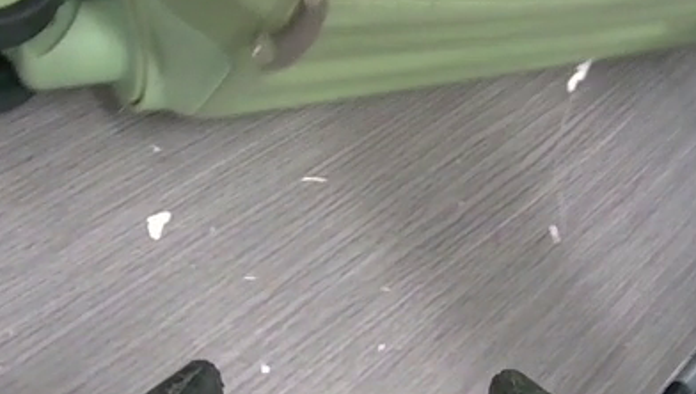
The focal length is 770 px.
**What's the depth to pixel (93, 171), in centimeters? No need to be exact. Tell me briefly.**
Depth: 26 centimeters.

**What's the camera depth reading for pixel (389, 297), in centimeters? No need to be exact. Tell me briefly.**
Estimated at 30 centimeters.

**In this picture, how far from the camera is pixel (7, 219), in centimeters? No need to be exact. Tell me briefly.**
It's 25 centimeters away.

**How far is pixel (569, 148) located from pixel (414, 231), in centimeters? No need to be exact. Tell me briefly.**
approx 11 centimeters

